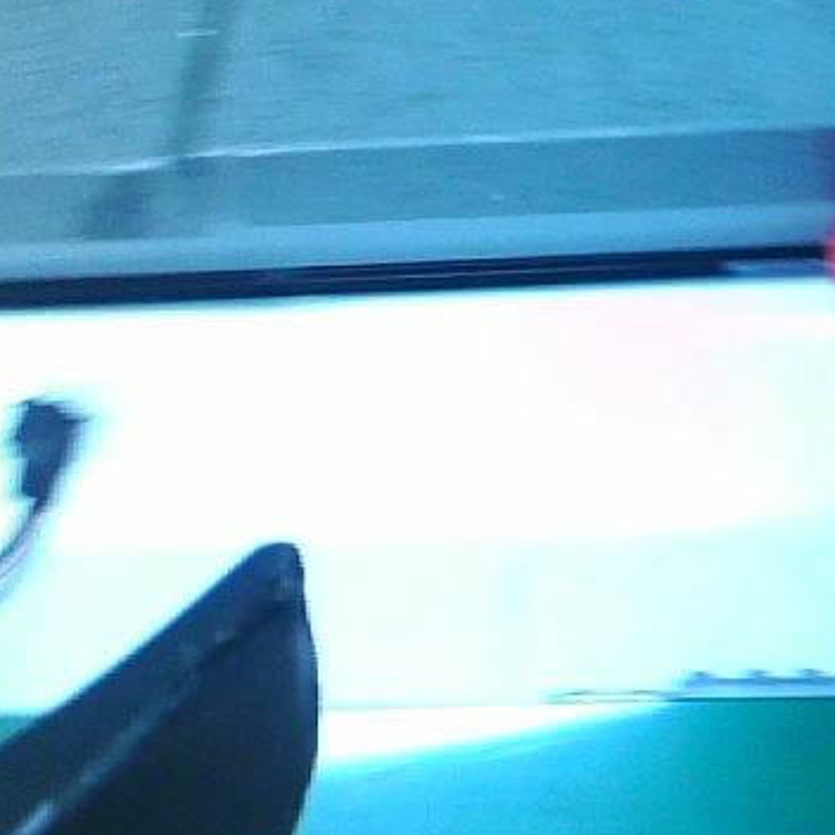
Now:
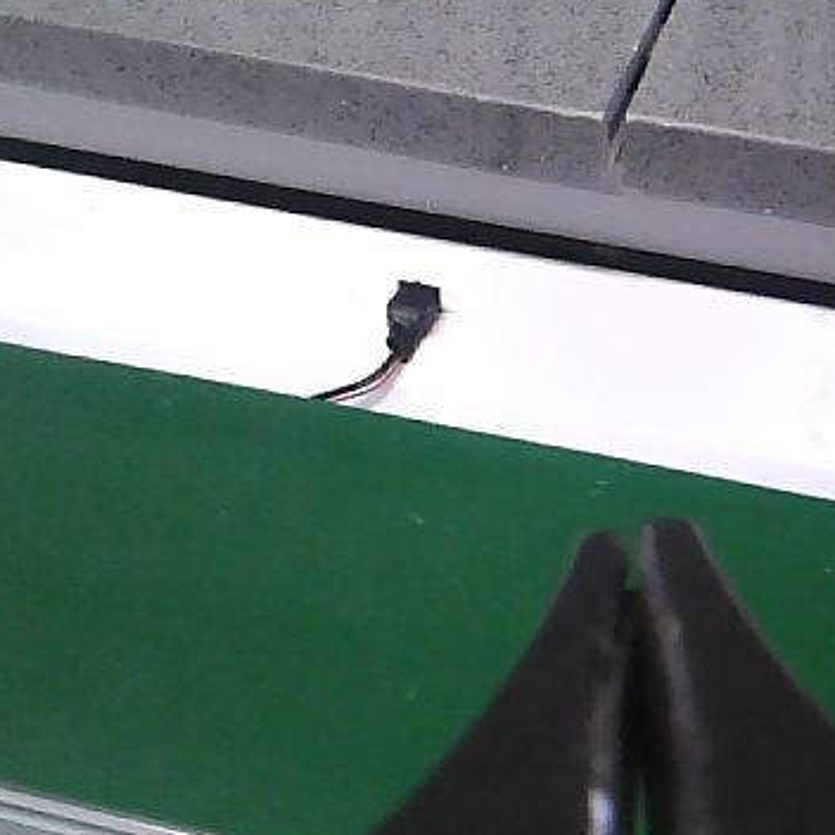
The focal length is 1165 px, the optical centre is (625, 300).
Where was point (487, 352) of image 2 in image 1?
[140, 469]
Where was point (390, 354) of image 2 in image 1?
[29, 506]
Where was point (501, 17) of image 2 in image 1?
[26, 24]
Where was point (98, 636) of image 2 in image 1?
out of view
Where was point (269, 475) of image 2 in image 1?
out of view
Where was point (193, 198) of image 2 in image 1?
out of view
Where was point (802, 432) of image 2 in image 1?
[536, 484]
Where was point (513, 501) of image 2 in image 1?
hidden
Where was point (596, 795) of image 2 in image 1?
on the gripper
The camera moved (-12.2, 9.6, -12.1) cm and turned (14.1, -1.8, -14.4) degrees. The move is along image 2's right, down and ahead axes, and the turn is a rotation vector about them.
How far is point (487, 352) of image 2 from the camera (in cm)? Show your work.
Same point in image 1: (140, 469)
Lens distortion: small
With the camera's turn undone = (140, 469) rotated by (-14.1, 1.8, 14.4) degrees = (92, 640)
Shift in x = 92 - 487 = -395 px
Pixels from centre = 92 - 625 = -533 px
Depth = (focal length · move right - pixels from centre · move ahead) / shift = (1165 · (-12.2) - (-533) · (-12.1)) / (-395) = (-14213 - 6449.3) / (-395) = -20662.3 / (-395) = 52.3 cm
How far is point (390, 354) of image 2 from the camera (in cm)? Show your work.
Same point in image 1: (29, 506)
Lens distortion: small
With the camera's turn undone = (29, 506) rotated by (-14.1, 1.8, 14.4) degrees = (-30, 649)
Shift in x = -30 - 390 = -420 px
Pixels from centre = -30 - 625 = -655 px
Depth = (focal length · move right - pixels from centre · move ahead) / shift = (1165 · (-12.2) - (-655) · (-12.1)) / (-420) = (-14213 - 7925.5) / (-420) = -22138.5 / (-420) = 52.7 cm
